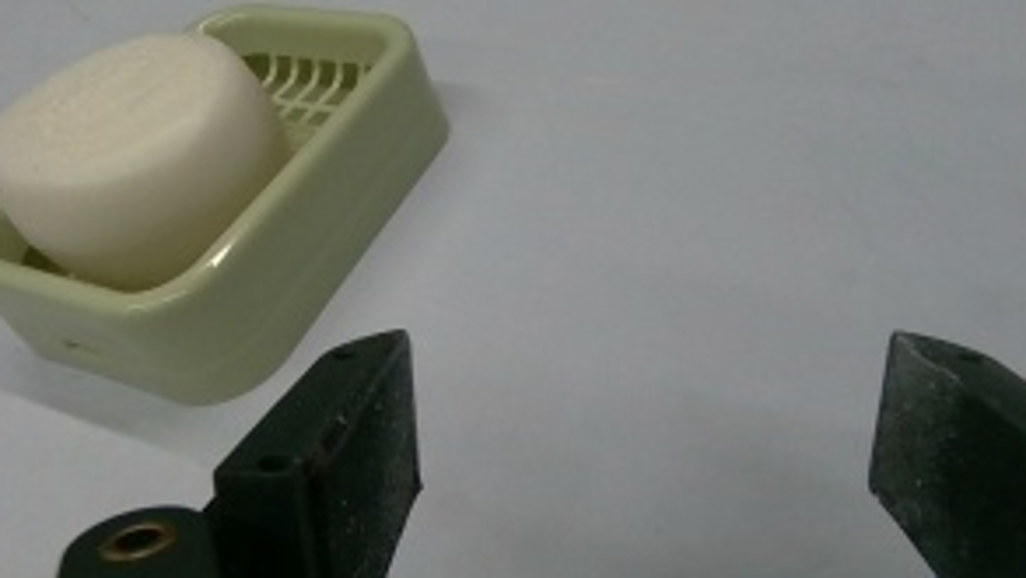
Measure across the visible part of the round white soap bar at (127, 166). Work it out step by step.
True size ~ 6.3 cm
Edges: (24, 236), (257, 80)
Size in the image = sqrt((257 - 24)**2 + (236 - 80)**2) = 280 px
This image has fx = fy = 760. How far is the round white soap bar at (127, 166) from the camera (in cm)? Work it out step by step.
Depth = focal length * true size / size in the image = 760 * 6.3 / 280 = 17.1 cm
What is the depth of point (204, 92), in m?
0.177
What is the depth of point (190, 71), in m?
0.181
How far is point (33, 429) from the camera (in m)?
0.191
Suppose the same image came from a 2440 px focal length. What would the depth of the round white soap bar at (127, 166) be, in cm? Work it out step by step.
Depth = focal length * true size / size in the image = 2440 * 6.3 / 280 = 54.9 cm
